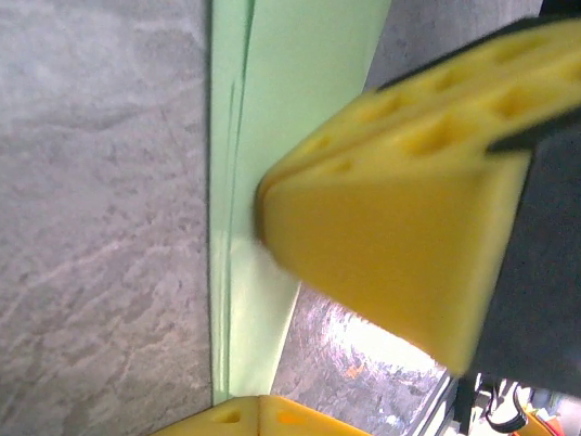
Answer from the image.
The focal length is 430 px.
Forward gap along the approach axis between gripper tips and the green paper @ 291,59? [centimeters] 1.5 cm.
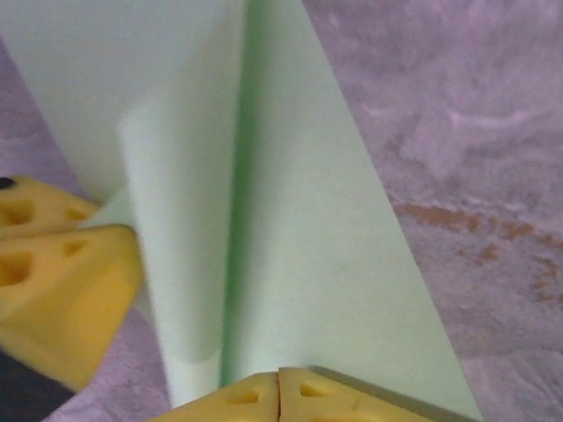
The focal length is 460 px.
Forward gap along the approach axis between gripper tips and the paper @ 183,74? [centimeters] 1.6 cm.
